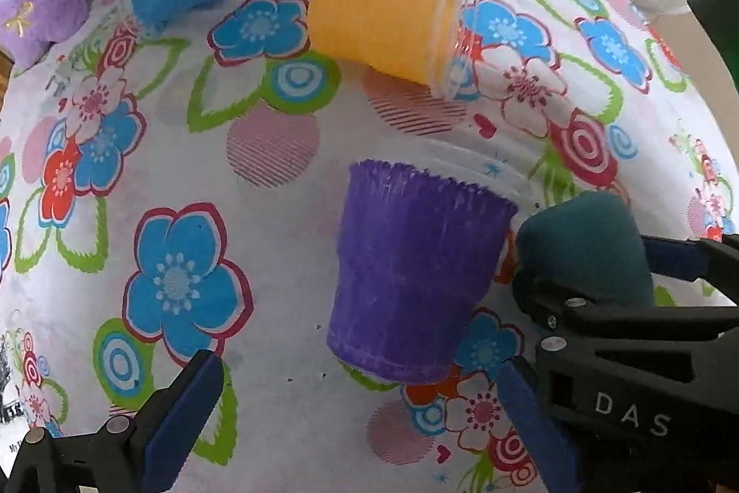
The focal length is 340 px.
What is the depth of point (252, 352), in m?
0.164
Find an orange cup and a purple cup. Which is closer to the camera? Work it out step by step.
Orange cup: pixel (387, 26), depth: about 13.2 cm
Purple cup: pixel (410, 274), depth: about 10.8 cm
Comparison: 10.8 < 13.2
Answer: purple cup
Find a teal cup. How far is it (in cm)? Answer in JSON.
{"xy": [583, 248], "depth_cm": 12.0}
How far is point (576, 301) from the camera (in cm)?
9.7
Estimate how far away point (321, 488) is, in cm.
15.3
